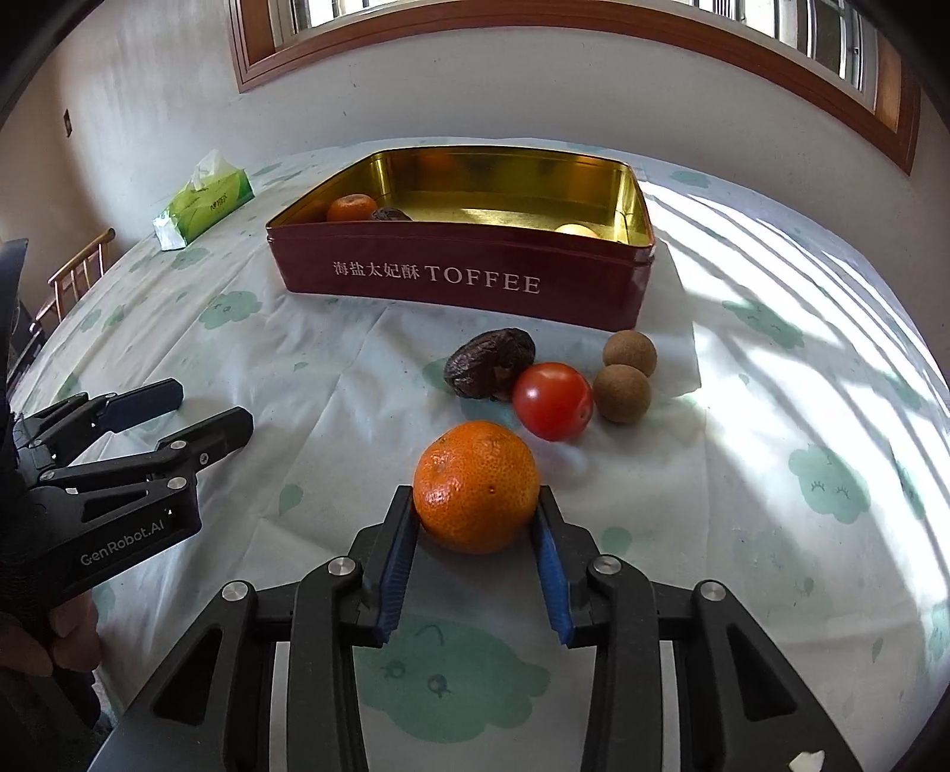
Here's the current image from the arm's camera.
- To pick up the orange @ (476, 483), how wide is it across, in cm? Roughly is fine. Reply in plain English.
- To fit around the orange @ (476, 483), the fingers should spread 4 cm.
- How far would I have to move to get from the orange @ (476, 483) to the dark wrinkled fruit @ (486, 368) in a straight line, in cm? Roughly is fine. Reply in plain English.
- The straight-line distance between the orange @ (476, 483) and the dark wrinkled fruit @ (486, 368) is 5 cm.
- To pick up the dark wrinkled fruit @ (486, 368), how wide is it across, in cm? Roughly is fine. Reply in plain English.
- The dark wrinkled fruit @ (486, 368) has a width of 3 cm.
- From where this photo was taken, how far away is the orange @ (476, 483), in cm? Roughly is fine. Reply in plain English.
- The camera sees the orange @ (476, 483) at a depth of 10 cm.
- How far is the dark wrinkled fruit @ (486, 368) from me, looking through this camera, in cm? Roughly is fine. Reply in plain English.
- The distance between the lens and the dark wrinkled fruit @ (486, 368) is 13 cm.
